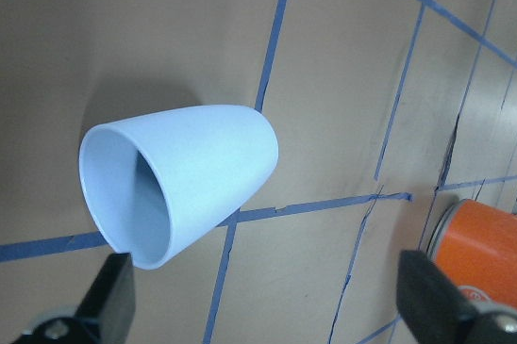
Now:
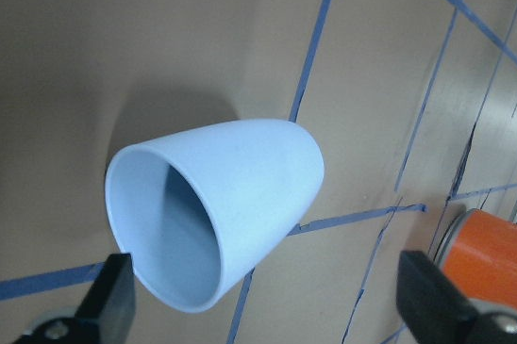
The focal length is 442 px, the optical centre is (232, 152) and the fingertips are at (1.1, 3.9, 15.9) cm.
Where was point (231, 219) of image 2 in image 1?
[182, 190]
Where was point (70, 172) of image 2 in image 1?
[46, 150]
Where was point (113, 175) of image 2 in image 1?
[85, 153]
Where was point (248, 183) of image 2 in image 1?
[202, 159]
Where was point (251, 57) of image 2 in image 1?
[213, 50]
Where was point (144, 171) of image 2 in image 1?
[113, 149]
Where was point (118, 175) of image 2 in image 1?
[89, 153]
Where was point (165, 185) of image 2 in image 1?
[133, 162]
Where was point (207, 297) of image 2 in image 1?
[161, 256]
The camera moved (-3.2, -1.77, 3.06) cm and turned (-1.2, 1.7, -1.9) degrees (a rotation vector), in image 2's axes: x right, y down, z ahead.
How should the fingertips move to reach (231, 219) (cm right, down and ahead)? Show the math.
In image 1: (182, 190)
Lens distortion: small
Corrected for the turn = (182, 190) rotated by (1.2, -1.7, 1.9) degrees = (168, 179)
Parallax in x = 168 - 231 = -63 px
Pixels from centre = 168 - 232 = -64 px
Depth = (focal length * move right - pixels from centre * move ahead) / parallax = (442 * (-3.2) - (-64) * 3.06) / (-63) = (-1414.4 - (-195.84)) / (-63) = -1218.56 / (-63) = 19.3 cm
Right of the camera = (x - centre x) * depth / focal length = (231 - 232) * 19.3 / 442 = 0.0 cm
Down from the camera = (y - centre y) * depth / focal length = (219 - 152) * 19.3 / 442 = 2.9 cm
From the fingertips = (right, down, depth) - fingertips = (0.0, 2.9, 19.3) - (1.1, 3.9, 15.9) = (-1.1, -1.0, 3.4) cm
Between the fingers? no
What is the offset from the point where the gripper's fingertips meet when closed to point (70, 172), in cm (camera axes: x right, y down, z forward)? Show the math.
In image 1: (46, 150)
Lens distortion: small
Corrected for the turn = (46, 150) rotated by (1.2, -1.7, 1.9) degrees = (31, 134)
Parallax in x = 31 - 70 = -39 px
Pixels from centre = 31 - 232 = -201 px
Depth = (focal length * move right - pixels from centre * move ahead) / parallax = (442 * (-3.2) - (-201) * 3.06) / (-39) = (-1414.4 - (-615.06)) / (-39) = -799.34 / (-39) = 20.5 cm
Right of the camera = (x - centre x) * depth / focal length = (70 - 232) * 20.5 / 442 = -7.5 cm
Down from the camera = (y - centre y) * depth / focal length = (172 - 152) * 20.5 / 442 = 0.9 cm
From the fingertips = (right, down, depth) - fingertips = (-7.5, 0.9, 20.5) - (1.1, 3.9, 15.9) = (-8.6, -3.0, 4.6) cm
Between the fingers? no
